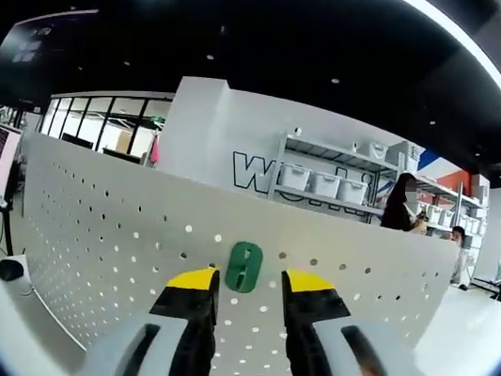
is the green hook thinner than 1 cm across
=> No
For this image, determine the depth of the pegboard. Tell me briefly.
=> Around 16.4 cm.
Measure the pegboard at pixel [104, 238] to the green hook at pixel [243, 266], straight line. Tell me briefly.
=> roughly 14.9 cm
What's the depth of the green hook in this frame? Tell me briefly.
=> 14.3 cm from the camera.
